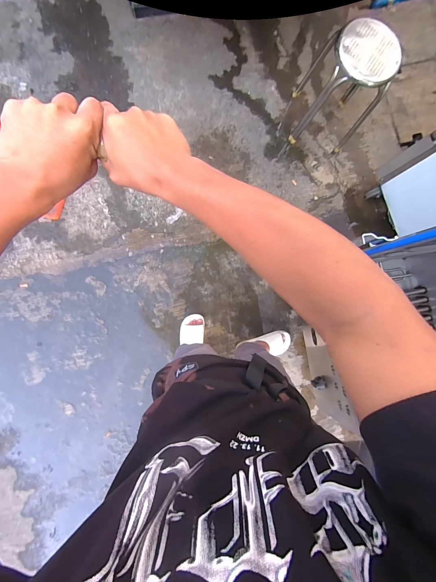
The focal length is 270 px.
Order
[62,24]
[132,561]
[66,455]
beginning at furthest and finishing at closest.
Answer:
[62,24] → [66,455] → [132,561]

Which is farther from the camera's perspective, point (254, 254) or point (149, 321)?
point (149, 321)

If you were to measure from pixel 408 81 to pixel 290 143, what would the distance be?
2.907 ft

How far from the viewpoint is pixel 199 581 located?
19.3cm

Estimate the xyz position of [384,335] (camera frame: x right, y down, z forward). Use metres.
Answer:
(0.117, 0.031, 0.190)

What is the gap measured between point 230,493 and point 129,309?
3.800 ft

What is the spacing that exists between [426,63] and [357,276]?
233.4 centimetres

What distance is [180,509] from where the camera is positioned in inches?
10.12

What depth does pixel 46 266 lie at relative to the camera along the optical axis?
1285mm

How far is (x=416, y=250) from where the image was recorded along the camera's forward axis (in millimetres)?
1166

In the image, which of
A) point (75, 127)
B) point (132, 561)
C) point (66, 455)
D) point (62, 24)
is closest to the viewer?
point (132, 561)

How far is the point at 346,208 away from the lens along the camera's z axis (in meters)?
1.571

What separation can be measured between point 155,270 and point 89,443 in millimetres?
881

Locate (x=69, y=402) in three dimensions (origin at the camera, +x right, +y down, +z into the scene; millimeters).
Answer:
(-699, 525, 1271)

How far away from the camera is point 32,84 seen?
1.351 m

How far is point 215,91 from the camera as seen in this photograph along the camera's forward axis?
1462 mm

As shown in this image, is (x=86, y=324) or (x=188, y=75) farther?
(x=188, y=75)

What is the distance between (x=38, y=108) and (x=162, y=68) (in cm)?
155.1

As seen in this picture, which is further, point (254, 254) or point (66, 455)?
point (66, 455)

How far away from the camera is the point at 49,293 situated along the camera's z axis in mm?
1277

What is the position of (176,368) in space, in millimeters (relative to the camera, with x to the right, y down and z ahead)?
(-83, 155, 540)

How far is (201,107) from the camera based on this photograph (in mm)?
1449

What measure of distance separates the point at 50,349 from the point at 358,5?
2619 millimetres
